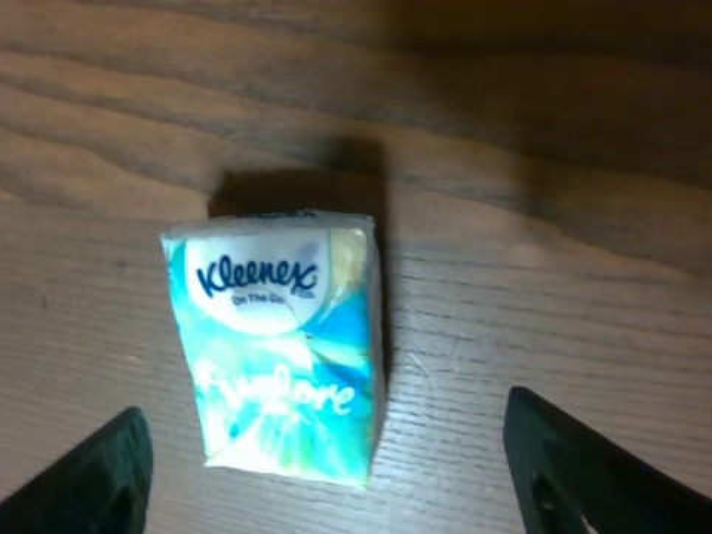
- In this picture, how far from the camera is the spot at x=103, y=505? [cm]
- Roughly 6.7 cm.
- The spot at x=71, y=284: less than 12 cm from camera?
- no
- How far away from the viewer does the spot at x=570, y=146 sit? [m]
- About 0.124 m from the camera.
